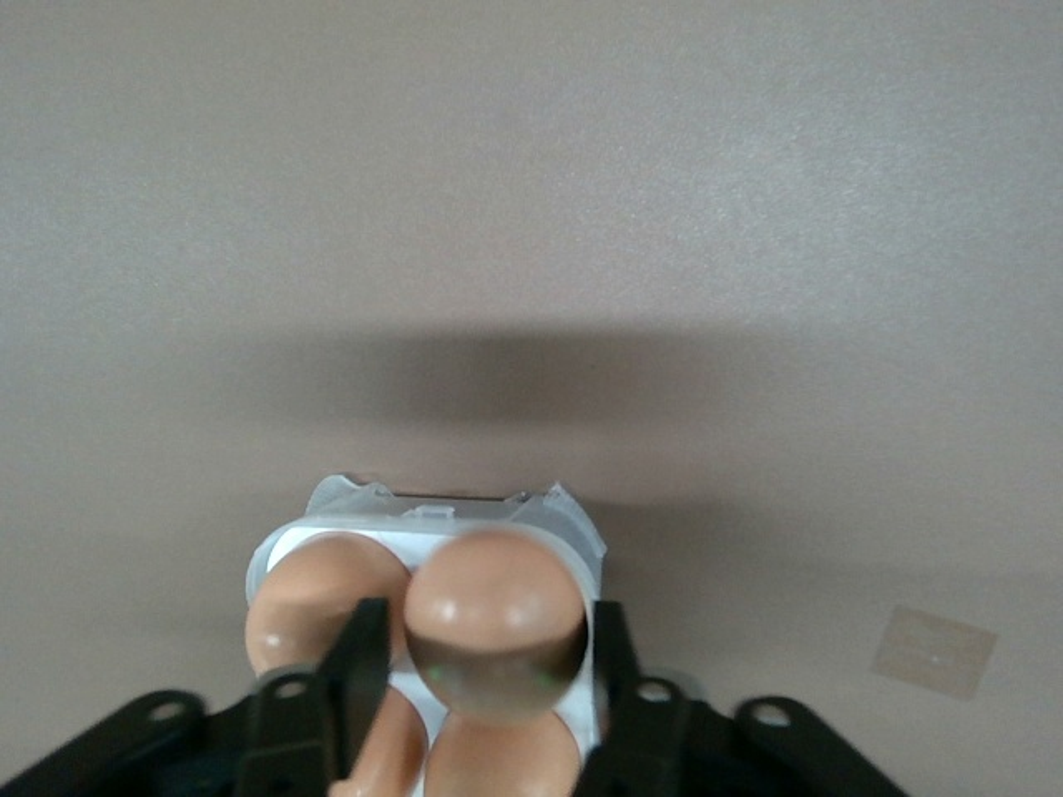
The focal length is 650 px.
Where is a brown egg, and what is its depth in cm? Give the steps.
Position in the image: (495, 618)
Edge pixels: (495, 528), (495, 723)
Apparent size = 723 − 528 = 195 px
Real size ≈ 4.4 cm
Distance from the camera = focal length × real size ÷ apparent size = 650 × 4.4 ÷ 195 = 14.7 cm
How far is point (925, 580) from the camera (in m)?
0.18
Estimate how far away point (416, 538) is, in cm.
17.1
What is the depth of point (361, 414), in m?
0.21
